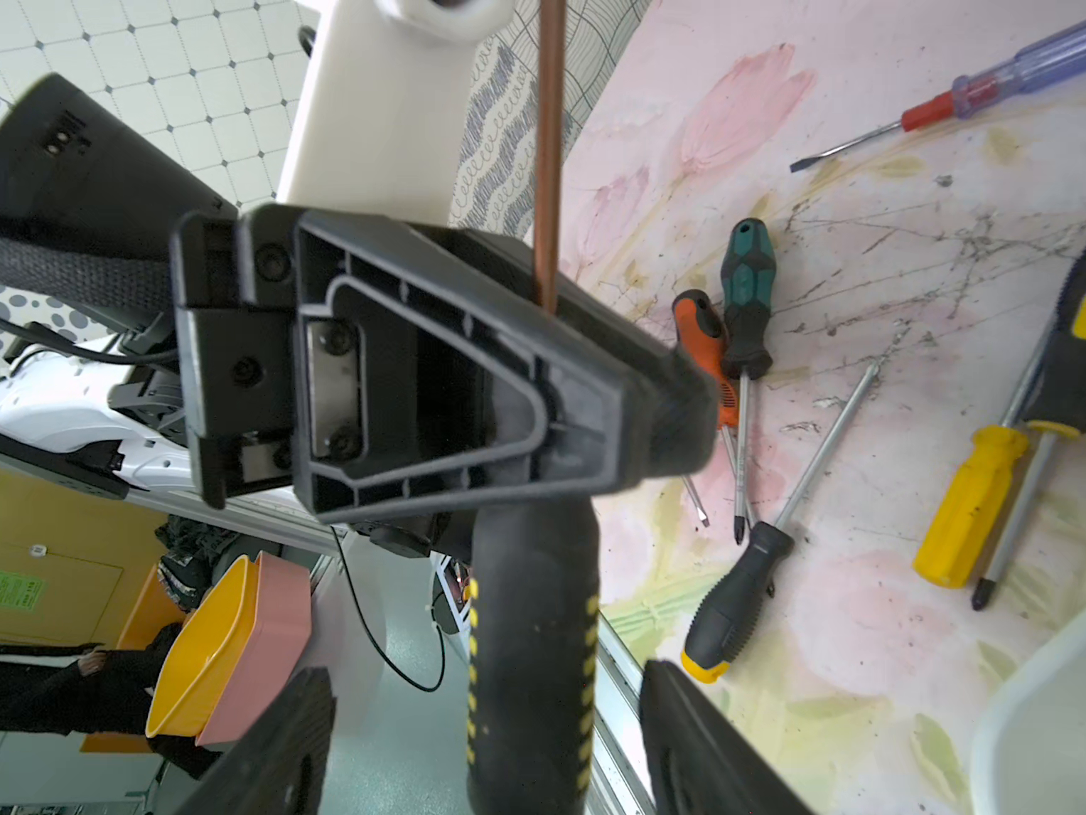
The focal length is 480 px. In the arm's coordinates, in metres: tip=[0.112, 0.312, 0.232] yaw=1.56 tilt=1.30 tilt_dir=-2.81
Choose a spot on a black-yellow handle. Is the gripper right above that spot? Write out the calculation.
Black-yellow handle: pixel (532, 663)
Spot straight below the gripper: (482, 689)
Gap right in the picture ≈ 0.015 m
Gap up in the picture ≈ 0.001 m
Picture right, in the arm's axes = (cos(yaw), sin(yaw)) = (cos(1.56), sin(1.56)) = (0.011, 1.000)
Picture up, in the arm's axes = (-sin(yaw), cos(yaw)) = (-1.000, 0.011)
Move = gap right × picture right + gap up × picture up = 0.015 × (0.011, 1.000) + 0.001 × (-1.000, 0.011) = (-0.001, 0.015) m
New position = tip + move = (0.112, 0.312) + (-0.001, 0.015) = (0.111, 0.327) m
Length of the move = √((-0.001)² + 0.015²) = 0.015 m
Lined up (within 0.02 m)? 0.015 < 0.02, so yes
